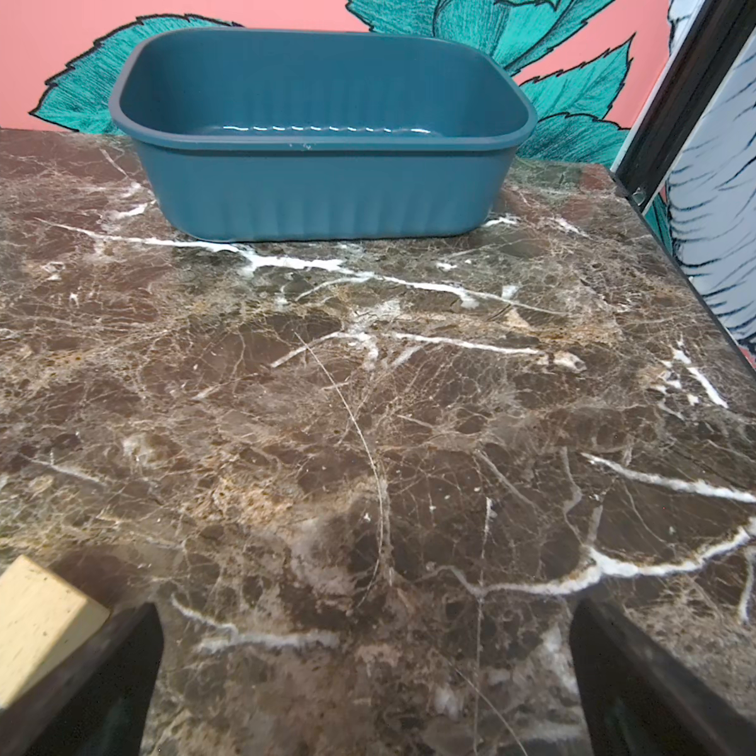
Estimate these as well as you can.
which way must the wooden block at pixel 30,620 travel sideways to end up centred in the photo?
right

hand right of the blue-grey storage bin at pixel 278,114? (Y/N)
Y.

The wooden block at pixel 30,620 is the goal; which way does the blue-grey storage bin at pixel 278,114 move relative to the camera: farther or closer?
closer

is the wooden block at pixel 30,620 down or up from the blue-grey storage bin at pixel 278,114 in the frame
down

